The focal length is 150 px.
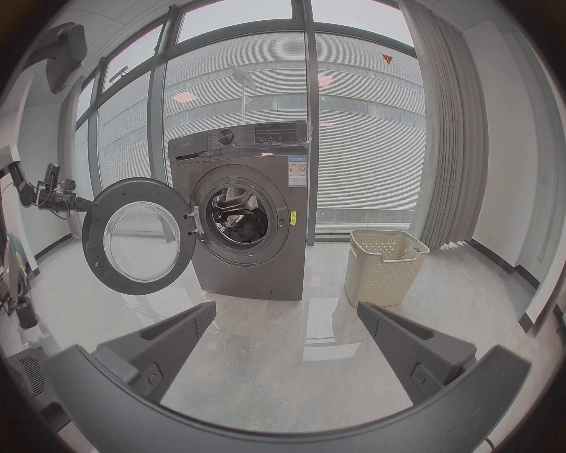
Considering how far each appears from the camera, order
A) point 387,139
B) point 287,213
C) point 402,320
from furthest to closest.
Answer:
point 387,139 → point 287,213 → point 402,320

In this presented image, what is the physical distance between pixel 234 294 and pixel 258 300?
0.462ft

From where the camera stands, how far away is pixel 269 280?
0.723m

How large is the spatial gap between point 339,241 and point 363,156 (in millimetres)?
784

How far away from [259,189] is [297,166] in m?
0.165

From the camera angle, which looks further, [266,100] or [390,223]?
[390,223]

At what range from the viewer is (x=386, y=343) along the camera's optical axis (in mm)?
60

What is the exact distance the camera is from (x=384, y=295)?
25.49 inches

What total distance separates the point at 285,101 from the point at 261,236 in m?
1.124

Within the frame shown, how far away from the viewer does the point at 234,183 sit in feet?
1.838

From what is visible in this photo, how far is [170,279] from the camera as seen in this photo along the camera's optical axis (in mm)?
544

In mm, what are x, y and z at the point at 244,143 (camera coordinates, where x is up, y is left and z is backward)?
(292, 135, -491)

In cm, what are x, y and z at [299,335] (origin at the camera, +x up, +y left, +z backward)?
(-48.5, -7.1, -58.7)

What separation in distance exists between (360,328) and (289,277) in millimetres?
425

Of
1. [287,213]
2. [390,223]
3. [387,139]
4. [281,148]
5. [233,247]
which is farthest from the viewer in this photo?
[390,223]

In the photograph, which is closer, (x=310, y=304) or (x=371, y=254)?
(x=371, y=254)

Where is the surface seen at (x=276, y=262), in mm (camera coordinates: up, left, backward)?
(-161, 29, -676)

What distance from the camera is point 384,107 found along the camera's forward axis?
92.5cm

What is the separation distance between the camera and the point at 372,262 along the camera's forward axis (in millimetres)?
582

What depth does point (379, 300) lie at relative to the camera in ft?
2.174

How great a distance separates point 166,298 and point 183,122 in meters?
1.481

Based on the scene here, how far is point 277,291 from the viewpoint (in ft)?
2.456

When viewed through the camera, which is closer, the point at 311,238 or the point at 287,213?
the point at 287,213
